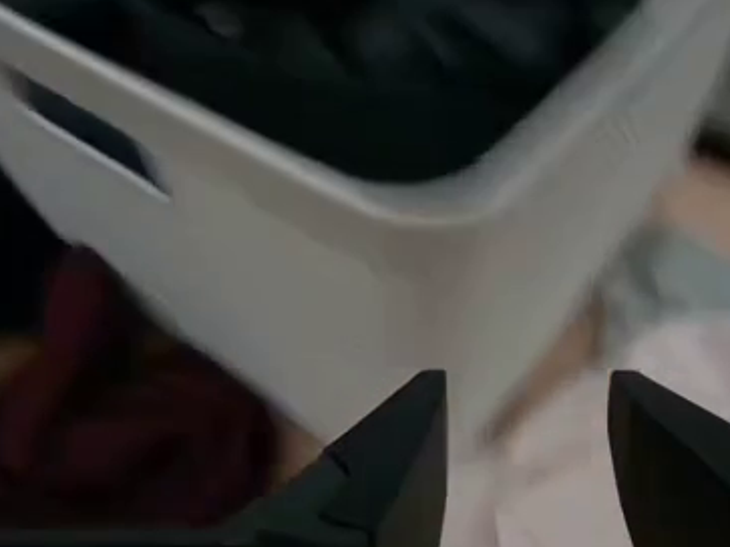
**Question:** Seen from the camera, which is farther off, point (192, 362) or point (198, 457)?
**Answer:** Point (192, 362)

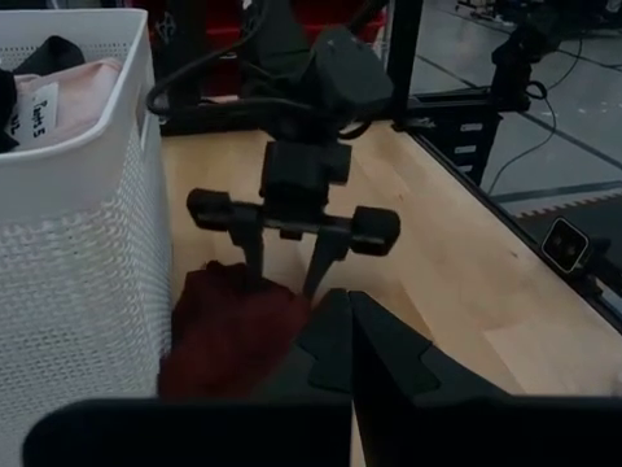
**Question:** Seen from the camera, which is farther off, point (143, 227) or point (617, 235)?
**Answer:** Point (617, 235)

